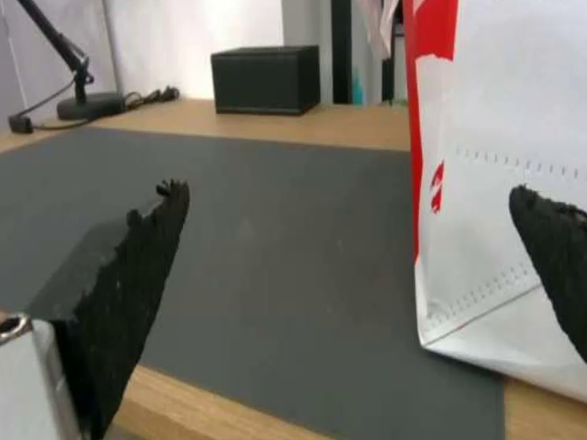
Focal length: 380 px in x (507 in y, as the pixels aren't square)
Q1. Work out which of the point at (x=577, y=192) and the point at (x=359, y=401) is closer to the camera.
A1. the point at (x=577, y=192)

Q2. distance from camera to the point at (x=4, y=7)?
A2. 117.9 centimetres, roughly.

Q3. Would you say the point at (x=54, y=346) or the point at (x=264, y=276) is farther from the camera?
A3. The point at (x=264, y=276) is further.

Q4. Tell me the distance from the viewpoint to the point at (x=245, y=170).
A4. 53.2 centimetres, roughly.

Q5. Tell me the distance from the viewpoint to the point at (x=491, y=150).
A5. I'd say 19.4 centimetres.

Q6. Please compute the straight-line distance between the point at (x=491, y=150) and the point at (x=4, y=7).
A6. Estimated: 146.1 centimetres.

